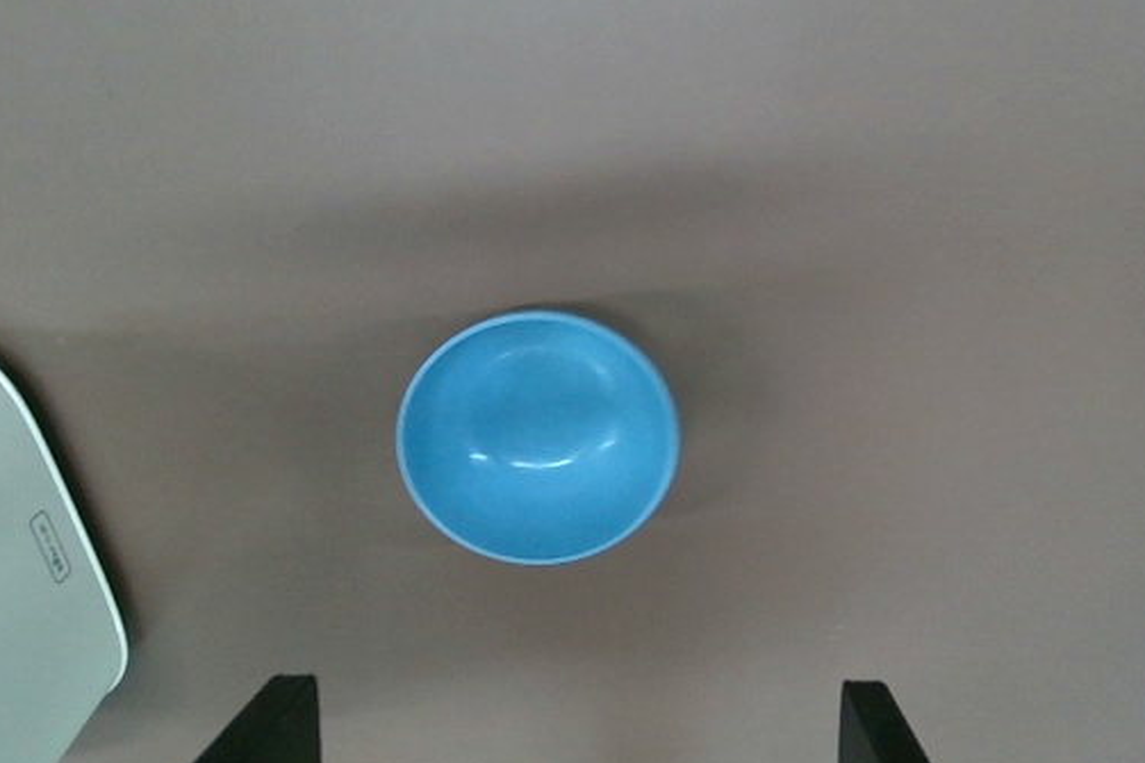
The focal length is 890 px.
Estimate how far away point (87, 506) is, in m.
0.475
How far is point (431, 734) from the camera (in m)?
0.552
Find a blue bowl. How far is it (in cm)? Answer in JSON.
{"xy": [538, 422], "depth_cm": 47.0}
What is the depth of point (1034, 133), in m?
0.441
